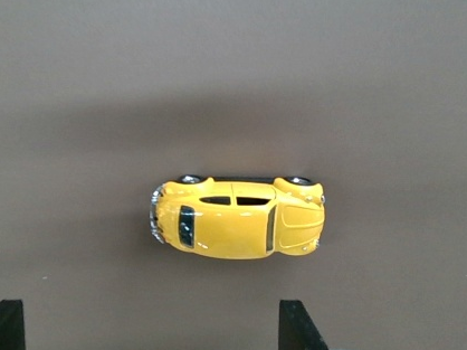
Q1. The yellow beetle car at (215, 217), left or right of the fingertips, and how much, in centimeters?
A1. 3.1cm right

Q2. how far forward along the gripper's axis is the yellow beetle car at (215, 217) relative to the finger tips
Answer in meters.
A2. ~0.090m

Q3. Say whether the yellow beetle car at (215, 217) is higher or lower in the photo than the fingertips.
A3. higher

